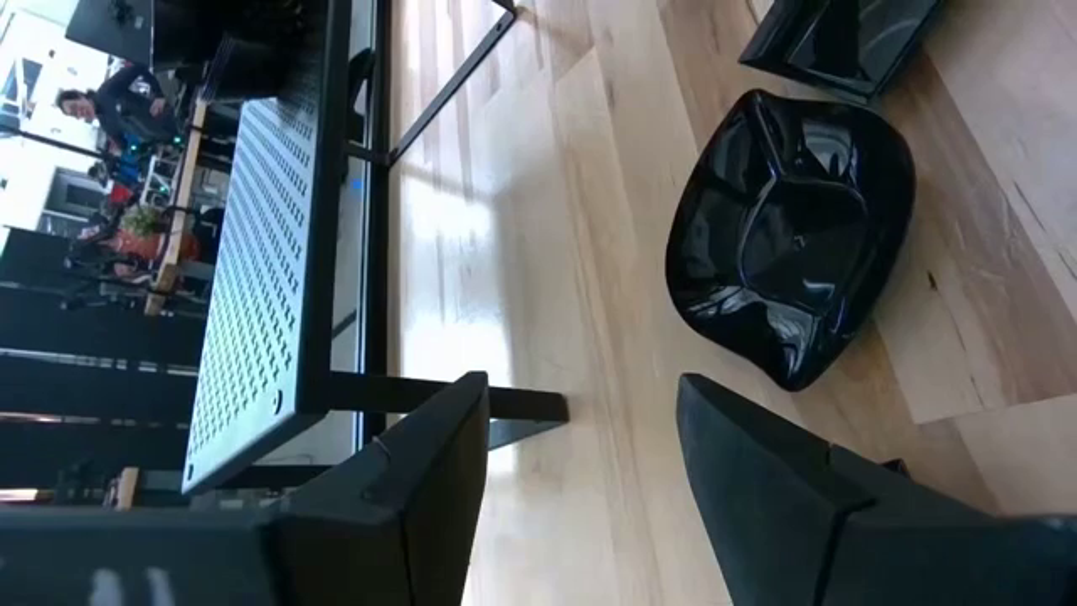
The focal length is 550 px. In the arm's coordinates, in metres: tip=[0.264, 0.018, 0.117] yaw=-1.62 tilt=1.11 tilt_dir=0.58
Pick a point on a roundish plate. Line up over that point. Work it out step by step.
Roundish plate: pixel (791, 236)
Spot straight below the gripper: (852, 471)
Offset right in the image ~ 0.011 m, ignoring height (the point only appears left of the landing spot because of the viewpoint)
Offset up in the image ~ 0.073 m
Image right, in the arm's axes = (cos(yaw), sin(yaw)) = (cos(-1.62), sin(-1.62)) = (-0.049, -0.999)
Image up, in the arm's axes = (-sin(yaw), cos(yaw)) = (0.999, -0.049)
Move = offset right * image right + offset up * image up = 0.011 * (-0.049, -0.999) + 0.073 * (0.999, -0.049) = (0.072, -0.015) m
Target = tip + move = (0.264, 0.018) + (0.072, -0.015) = (0.336, 0.003) m
Length of the move = sqrt(0.072**2 + (-0.015)**2) = 0.074 m
Lined up before the move (within 0.02 m)? 0.074 >= 0.02, so no
